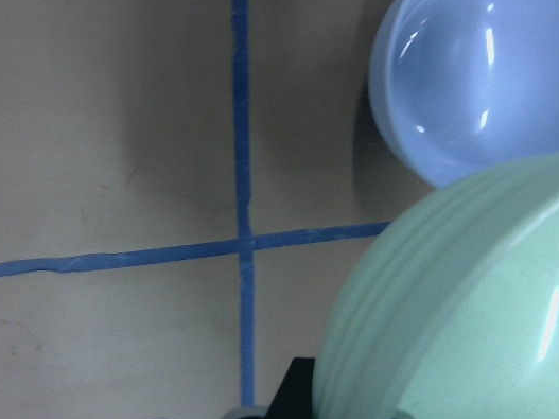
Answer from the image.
What depth would a depth sensor at the camera report for point (186, 418)? [inches]

13.9in

What's the distance to point (156, 349) from the camera position? [inches]

13.2in

Camera distance of point (46, 278)? [inches]

12.0in

